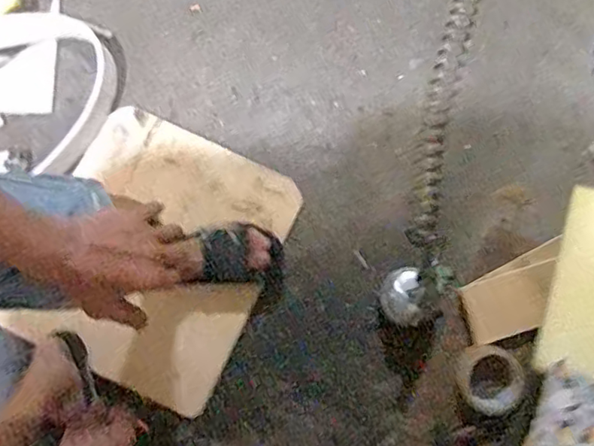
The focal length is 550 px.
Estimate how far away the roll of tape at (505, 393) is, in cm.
84.7
